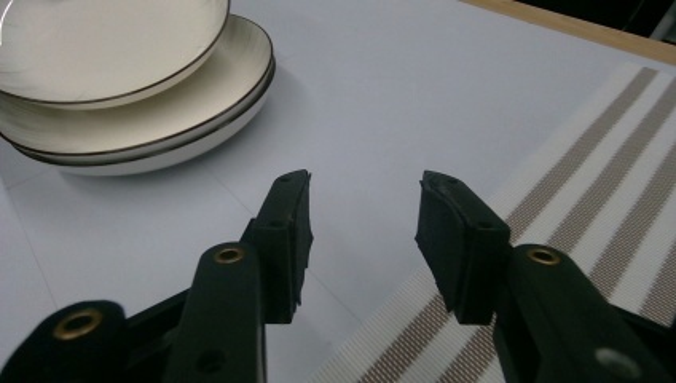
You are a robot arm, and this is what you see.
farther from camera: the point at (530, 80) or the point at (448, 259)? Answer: the point at (530, 80)
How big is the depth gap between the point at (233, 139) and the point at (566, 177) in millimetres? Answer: 33 mm
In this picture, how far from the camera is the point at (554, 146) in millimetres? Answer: 229 mm
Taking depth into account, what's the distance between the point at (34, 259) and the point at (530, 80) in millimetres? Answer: 356 mm
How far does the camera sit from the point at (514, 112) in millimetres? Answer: 254 mm
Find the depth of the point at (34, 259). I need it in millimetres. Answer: 182 mm
